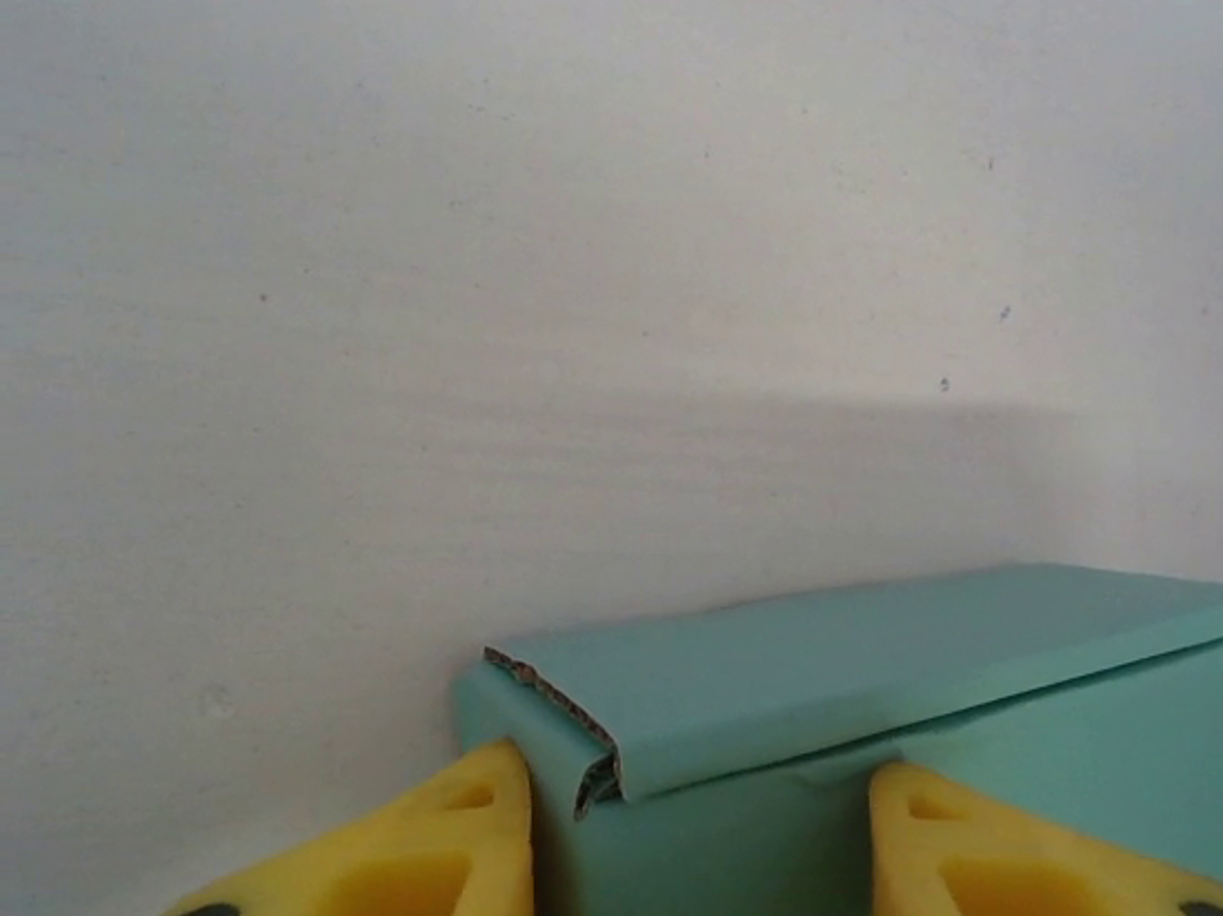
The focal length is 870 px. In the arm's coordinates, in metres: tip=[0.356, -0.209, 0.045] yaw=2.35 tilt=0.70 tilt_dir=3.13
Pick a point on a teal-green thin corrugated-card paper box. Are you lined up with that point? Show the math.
Teal-green thin corrugated-card paper box: at (703, 750)
Where the gripper would land, going straight down: (721, 808)
Error right in the image ~ -0.010 m
Error up in the image ~ 0.011 m
Image right, in the arm's axes = (cos(yaw), sin(yaw)) = (cos(2.35), sin(2.35)) = (-0.703, 0.711)
Image up, in the arm's axes = (-sin(yaw), cos(yaw)) = (-0.711, -0.703)
Move = error right * image right + error up * image up = -0.010 * (-0.703, 0.711) + 0.011 * (-0.711, -0.703) = (-0.001, -0.015) m
Goal = tip + move = (0.356, -0.209) + (-0.001, -0.015) = (0.355, -0.224) m
Distance to move = sqrt((-0.001)**2 + (-0.015)**2) = 0.015 m
Lined up (within 0.02 m)? 0.015 < 0.02, so yes
